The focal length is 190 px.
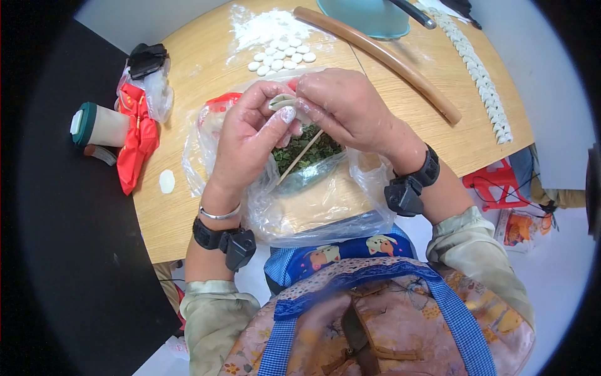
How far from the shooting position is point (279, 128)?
0.17 m

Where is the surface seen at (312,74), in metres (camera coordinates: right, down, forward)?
(0.003, -0.102, 0.146)

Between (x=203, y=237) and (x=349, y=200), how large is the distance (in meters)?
0.21

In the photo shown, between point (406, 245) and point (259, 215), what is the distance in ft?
1.12

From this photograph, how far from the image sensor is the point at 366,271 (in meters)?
0.22

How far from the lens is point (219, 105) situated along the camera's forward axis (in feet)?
0.72

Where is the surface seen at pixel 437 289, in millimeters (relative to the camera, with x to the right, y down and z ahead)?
(151, 115, 168)

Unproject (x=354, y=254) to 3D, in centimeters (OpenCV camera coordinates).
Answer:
(8.9, 12.2, 36.0)

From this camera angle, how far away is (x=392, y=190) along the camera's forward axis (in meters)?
0.22

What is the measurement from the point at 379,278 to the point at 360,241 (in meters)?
0.18

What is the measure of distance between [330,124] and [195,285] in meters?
0.30

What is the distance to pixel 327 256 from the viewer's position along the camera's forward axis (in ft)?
1.21

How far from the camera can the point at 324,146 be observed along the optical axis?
0.28 m

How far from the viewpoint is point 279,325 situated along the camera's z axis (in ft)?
0.63

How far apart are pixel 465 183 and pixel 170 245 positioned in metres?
1.54

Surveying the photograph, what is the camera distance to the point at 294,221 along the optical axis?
0.30 m

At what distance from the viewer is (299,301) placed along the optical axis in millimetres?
231
